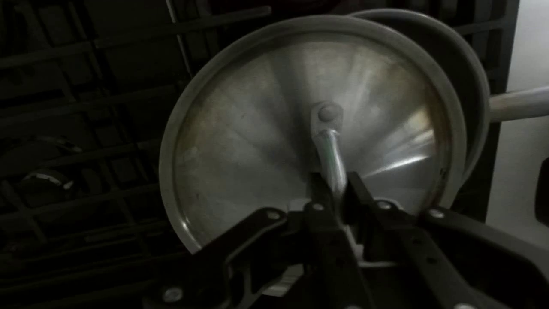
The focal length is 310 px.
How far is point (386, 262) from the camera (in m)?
0.10
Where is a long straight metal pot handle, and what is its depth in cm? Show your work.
Location: (521, 104)
Edges: (517, 91), (521, 119)
Size in pixels = √((521 − 517)² + (119 − 91)²) = 28 px
Real size ≈ 2.2 cm
Distance from the camera = focal length × real size ÷ size in pixels = 310 × 2.2 ÷ 28 = 24.4 cm
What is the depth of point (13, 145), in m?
0.37
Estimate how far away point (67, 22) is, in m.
0.30
